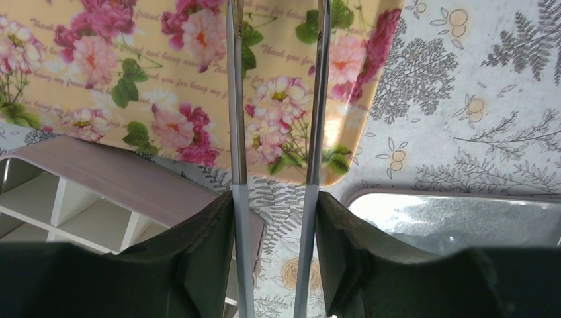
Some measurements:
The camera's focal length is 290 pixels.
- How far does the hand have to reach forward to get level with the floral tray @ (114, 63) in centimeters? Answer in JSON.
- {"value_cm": 9.7}
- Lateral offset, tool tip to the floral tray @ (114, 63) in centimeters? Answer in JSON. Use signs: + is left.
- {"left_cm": 11.5}
